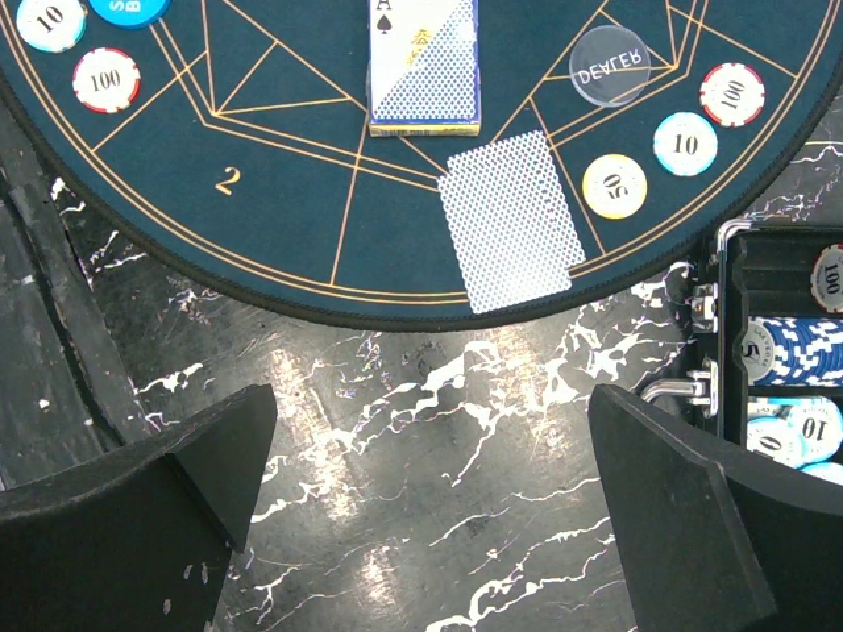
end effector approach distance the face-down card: 0.190 m.
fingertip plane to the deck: 0.246 m.
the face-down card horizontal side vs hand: Right.
